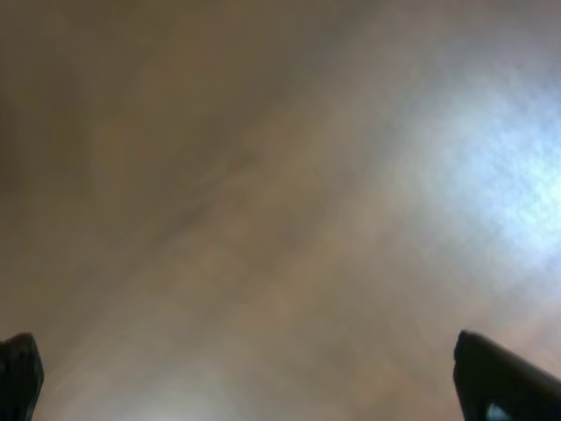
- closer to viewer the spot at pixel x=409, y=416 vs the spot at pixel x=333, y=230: The spot at pixel x=333, y=230
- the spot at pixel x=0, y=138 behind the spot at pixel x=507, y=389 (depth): 16 cm
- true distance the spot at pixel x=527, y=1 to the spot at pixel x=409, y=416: 29 cm
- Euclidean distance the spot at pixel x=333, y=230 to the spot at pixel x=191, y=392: 16 cm
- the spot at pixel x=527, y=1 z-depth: 24 cm
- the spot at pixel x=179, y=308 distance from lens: 28 cm
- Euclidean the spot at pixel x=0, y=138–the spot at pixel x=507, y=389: 28 cm
